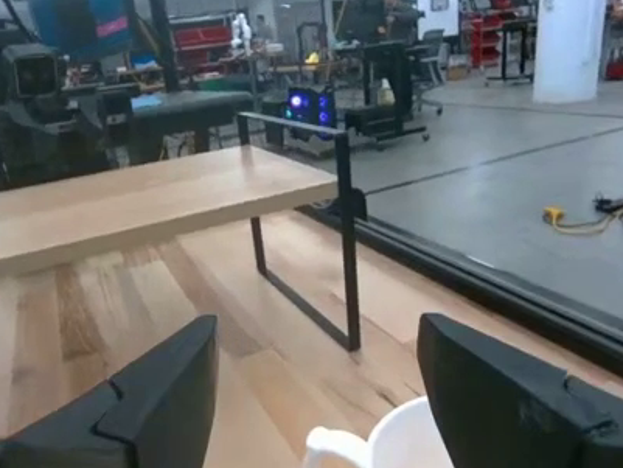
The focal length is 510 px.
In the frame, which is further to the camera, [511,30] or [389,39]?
[511,30]

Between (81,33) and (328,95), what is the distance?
3.411m

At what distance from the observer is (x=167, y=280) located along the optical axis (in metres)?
0.567

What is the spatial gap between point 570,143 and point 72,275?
4362mm

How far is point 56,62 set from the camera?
0.517 m

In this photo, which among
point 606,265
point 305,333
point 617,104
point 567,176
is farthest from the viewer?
point 617,104

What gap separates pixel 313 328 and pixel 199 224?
6.92 inches

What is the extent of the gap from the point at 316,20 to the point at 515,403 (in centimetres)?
446.2

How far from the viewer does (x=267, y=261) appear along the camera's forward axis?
0.595 metres

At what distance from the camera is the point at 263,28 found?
4.059 metres

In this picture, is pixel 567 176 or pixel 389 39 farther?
pixel 389 39

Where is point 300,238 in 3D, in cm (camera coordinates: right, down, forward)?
(-1.6, 0.6, 65.6)

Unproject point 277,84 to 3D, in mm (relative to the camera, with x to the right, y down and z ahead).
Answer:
(-299, -1263, 4285)

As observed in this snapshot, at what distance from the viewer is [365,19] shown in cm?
422.3

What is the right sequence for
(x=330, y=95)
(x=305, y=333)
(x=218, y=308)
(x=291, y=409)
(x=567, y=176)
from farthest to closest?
(x=330, y=95) > (x=567, y=176) > (x=218, y=308) > (x=305, y=333) > (x=291, y=409)

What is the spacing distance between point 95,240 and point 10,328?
0.920 ft

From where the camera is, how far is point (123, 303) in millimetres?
522

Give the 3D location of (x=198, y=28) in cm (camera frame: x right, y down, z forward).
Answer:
(-89.0, -159.8, 388.5)

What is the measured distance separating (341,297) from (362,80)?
416.3 centimetres

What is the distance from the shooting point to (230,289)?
0.534 metres

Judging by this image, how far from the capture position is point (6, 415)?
364mm

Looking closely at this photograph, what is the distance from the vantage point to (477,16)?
197.71 inches
